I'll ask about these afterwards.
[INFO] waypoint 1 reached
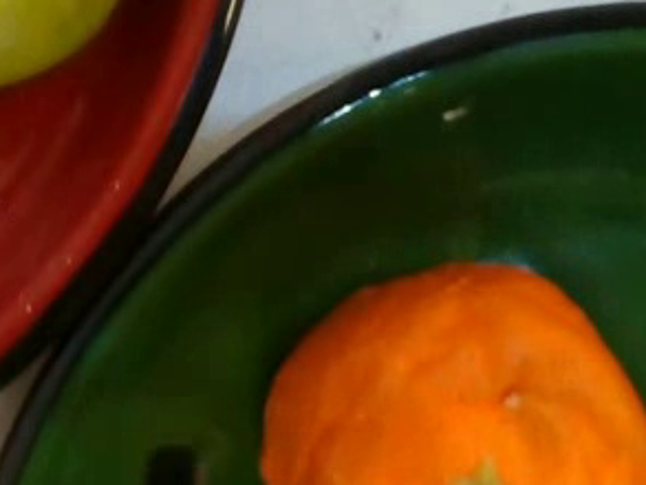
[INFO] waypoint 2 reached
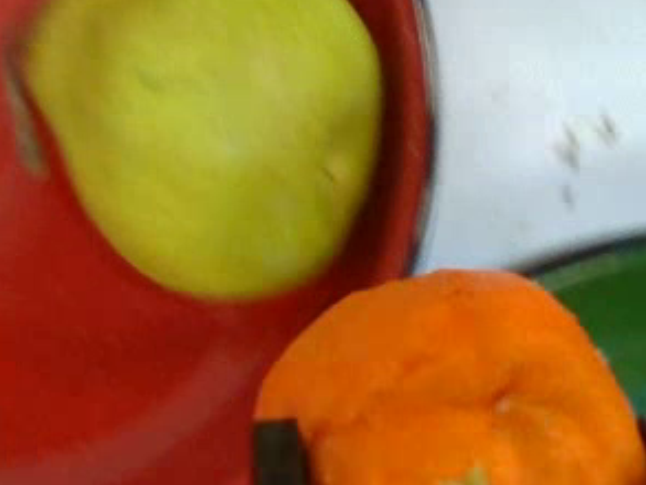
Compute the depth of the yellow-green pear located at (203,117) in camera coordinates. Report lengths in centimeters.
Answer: About 27.9 cm
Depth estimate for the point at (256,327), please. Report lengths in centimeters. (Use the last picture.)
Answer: About 34.6 cm
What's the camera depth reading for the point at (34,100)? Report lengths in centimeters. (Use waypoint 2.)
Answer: About 34.2 cm
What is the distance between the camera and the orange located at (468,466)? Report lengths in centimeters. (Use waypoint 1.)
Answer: About 19.4 cm
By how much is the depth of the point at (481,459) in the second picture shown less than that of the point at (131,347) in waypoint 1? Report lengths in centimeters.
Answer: 4.7 cm
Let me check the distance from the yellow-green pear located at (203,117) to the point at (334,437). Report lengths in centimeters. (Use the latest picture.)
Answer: About 11.9 cm
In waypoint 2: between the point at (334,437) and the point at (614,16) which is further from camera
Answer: The point at (614,16)
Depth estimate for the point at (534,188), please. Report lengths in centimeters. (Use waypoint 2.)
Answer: About 35.4 cm
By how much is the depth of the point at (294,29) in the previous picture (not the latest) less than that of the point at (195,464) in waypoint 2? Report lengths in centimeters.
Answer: 9.0 cm
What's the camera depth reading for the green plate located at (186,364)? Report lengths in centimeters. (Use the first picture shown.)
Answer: About 22.8 cm
